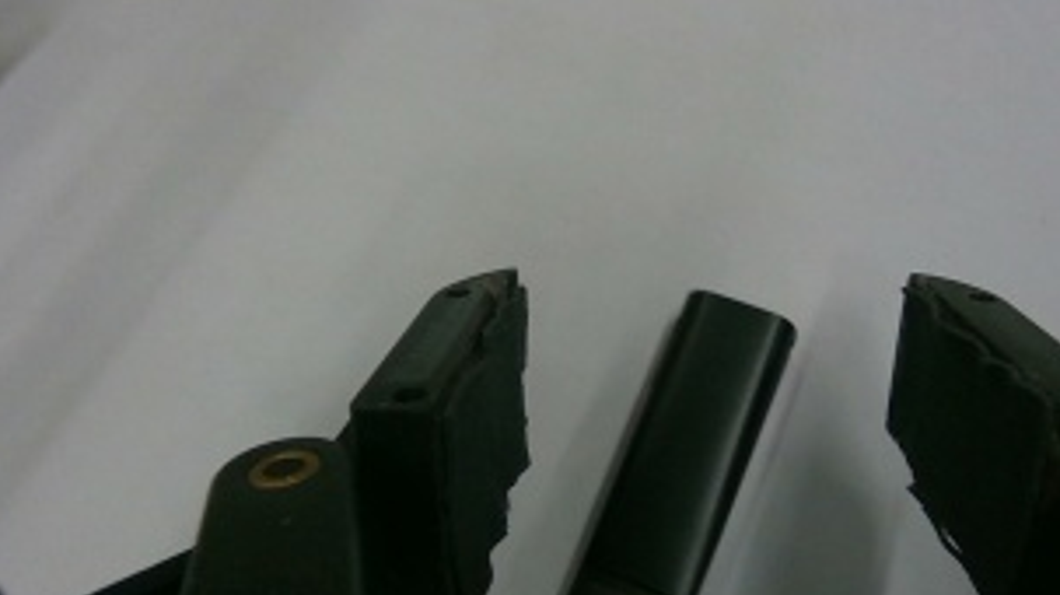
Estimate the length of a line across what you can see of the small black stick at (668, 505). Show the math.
Physical size ≈ 1.7 cm
Endpoints: (611, 484), (722, 526)
Size in pixels = √((722 - 611)² + (526 - 484)²) = 119 px
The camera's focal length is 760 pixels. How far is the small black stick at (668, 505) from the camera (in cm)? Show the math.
Distance from the camera = focal length × physical size / size in pixels = 760 × 1.7 / 119 = 10.9 cm
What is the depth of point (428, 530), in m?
0.071
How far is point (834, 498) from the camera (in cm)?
11.6
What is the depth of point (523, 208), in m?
0.141
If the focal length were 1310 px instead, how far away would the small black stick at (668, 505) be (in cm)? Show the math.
Distance from the camera = focal length × physical size / size in pixels = 1310 × 1.7 / 119 = 18.7 cm
